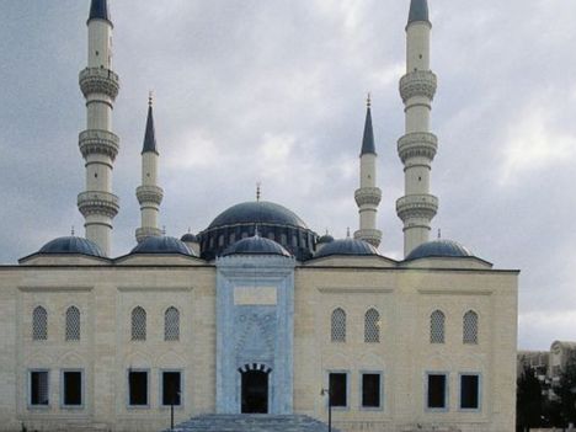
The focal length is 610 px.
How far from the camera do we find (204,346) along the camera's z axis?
24932 mm

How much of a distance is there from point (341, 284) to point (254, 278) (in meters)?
3.69

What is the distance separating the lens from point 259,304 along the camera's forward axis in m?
25.0

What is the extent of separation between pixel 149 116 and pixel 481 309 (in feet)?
93.6

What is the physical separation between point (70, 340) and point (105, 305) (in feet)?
6.63

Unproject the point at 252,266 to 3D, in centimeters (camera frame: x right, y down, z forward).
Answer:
(-145, 209, 2506)

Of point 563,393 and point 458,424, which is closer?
point 458,424

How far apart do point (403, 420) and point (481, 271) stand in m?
7.06

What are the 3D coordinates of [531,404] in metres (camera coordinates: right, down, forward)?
(14.53, 11.28, 36.93)

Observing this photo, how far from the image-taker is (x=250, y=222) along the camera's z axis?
34.3 meters

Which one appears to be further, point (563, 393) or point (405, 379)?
point (563, 393)

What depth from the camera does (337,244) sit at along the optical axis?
2814cm

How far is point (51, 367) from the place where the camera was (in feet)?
80.9

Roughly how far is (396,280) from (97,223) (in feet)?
56.8

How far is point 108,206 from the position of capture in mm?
33915

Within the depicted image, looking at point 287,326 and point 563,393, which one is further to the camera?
point 563,393

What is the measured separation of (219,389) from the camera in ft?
80.8

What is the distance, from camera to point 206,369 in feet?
81.5

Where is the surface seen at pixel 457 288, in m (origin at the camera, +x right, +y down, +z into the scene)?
(7.14, 3.07, 25.97)

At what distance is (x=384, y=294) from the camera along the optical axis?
25.8 metres

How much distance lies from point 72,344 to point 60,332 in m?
0.66
